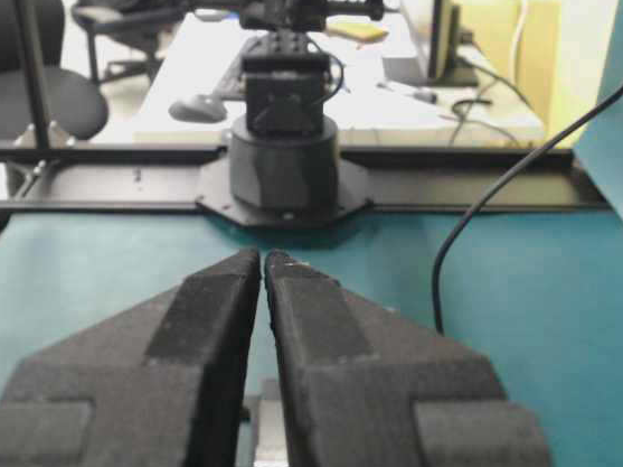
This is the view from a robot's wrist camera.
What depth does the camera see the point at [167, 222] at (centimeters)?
74.3
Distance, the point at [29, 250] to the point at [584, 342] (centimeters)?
50.3
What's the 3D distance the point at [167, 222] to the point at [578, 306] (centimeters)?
40.2
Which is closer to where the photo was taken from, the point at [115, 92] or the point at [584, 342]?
point at [584, 342]
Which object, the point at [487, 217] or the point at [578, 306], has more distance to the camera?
point at [487, 217]
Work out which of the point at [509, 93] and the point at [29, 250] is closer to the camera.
point at [29, 250]
